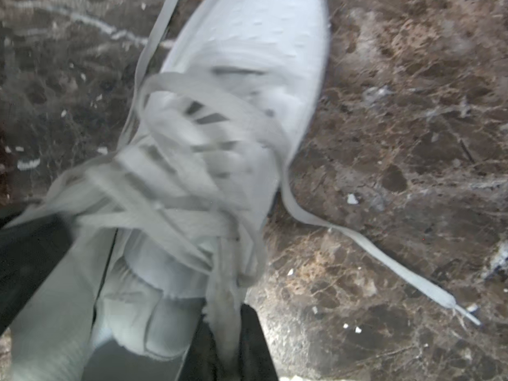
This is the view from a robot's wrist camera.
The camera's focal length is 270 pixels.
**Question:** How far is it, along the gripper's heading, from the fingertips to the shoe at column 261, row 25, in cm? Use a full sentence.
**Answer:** The shoe at column 261, row 25 lies ahead of the gripper tips, along the gripper axis, by 8.7 cm.

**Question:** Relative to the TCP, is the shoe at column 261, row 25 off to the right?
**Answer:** yes

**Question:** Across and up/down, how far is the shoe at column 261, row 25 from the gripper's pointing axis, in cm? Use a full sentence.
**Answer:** The alignment correction needed for the shoe at column 261, row 25 in the gripper frame is 1.7 cm to the right and 8.4 cm up.

